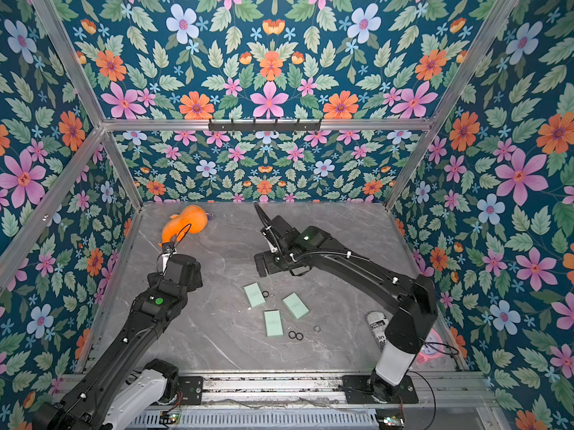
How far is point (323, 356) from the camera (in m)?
0.818
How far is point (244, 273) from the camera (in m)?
0.998
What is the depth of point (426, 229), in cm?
103.0
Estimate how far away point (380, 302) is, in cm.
49.0
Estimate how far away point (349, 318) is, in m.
0.895
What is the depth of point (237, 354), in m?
0.820
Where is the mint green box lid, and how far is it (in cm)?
(273, 324), 85.6 cm
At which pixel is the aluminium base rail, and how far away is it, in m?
(310, 393), 0.757 m
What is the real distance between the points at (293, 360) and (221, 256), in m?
0.455
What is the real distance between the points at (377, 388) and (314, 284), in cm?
37.9
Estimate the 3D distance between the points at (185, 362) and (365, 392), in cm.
52.3
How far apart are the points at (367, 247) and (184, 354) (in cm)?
79.6
